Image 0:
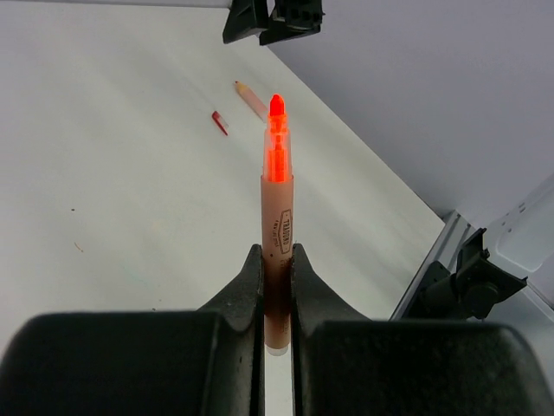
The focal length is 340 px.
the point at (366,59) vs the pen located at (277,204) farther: point at (366,59)
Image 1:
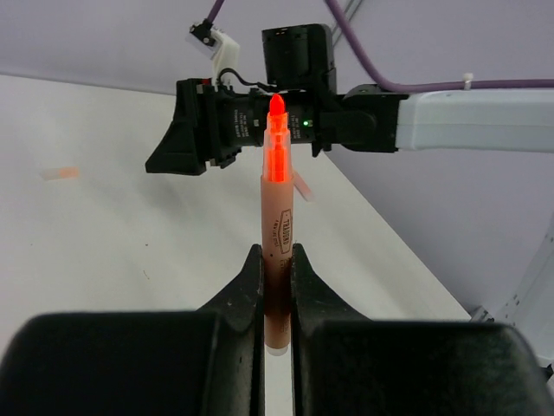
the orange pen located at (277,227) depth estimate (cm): 11
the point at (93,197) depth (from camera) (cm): 44
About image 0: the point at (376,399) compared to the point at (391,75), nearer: point at (376,399)
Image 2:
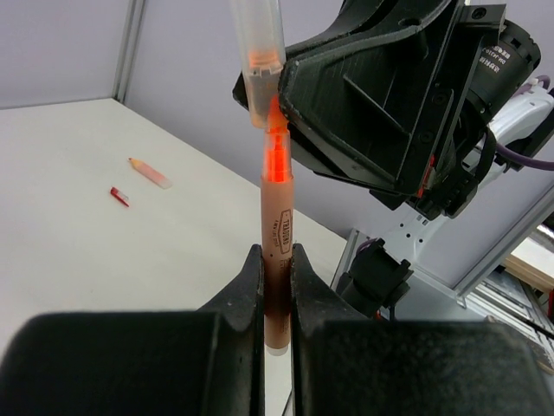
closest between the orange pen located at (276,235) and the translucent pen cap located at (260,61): translucent pen cap
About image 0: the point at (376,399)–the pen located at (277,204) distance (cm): 8
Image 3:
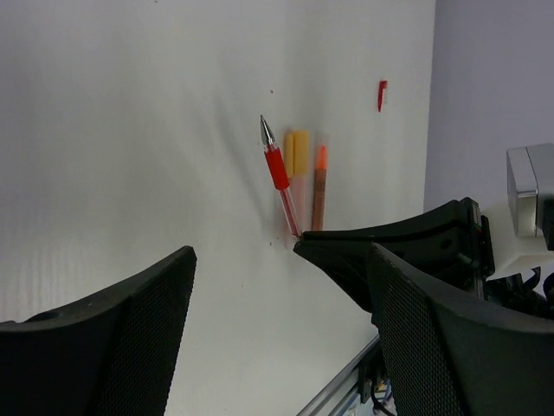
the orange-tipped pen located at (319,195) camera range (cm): 37
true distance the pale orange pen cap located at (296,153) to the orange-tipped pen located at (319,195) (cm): 7
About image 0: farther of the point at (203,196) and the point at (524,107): point at (524,107)
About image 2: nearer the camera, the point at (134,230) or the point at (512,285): point at (134,230)
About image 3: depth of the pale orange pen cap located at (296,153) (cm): 31
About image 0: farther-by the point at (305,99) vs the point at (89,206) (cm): 36
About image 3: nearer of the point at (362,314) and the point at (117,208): point at (117,208)
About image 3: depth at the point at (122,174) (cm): 20
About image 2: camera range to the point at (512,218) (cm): 72
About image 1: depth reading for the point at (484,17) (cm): 68
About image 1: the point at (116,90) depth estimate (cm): 63
